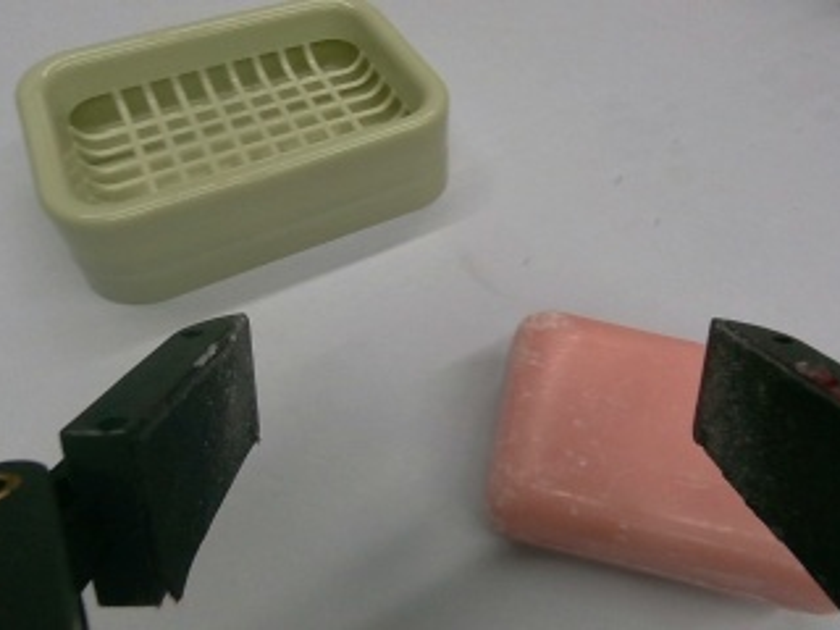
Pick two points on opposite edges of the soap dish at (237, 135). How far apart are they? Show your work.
Actual span ≈ 11.7 cm
Edges: (40, 192), (447, 99)
Apparent span = √((447 - 40)² + (192 - 99)²) = 417 px
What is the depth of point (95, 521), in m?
0.064
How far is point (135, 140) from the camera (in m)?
0.185
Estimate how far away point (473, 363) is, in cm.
16.3
